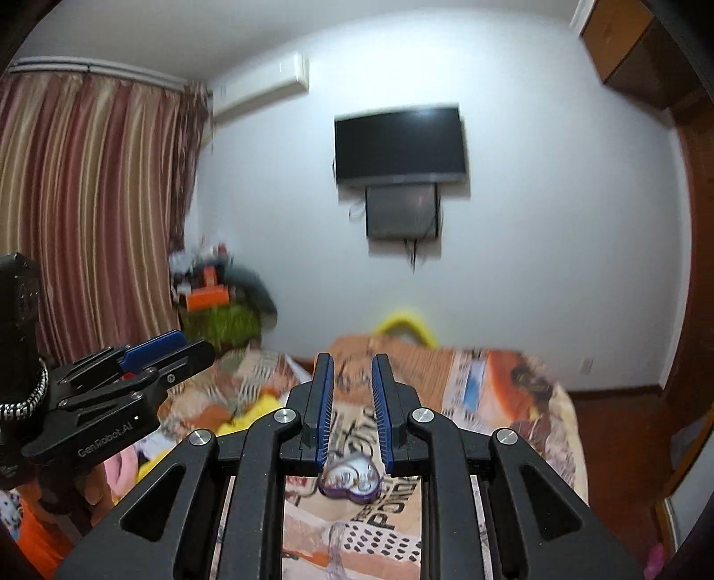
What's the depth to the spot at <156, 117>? 140cm
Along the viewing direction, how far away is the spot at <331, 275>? 170cm
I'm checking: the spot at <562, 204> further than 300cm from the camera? no
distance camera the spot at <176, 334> 18cm
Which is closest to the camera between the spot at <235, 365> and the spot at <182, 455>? the spot at <182, 455>
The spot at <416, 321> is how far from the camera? 156cm
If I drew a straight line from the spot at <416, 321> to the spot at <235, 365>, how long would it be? 101cm
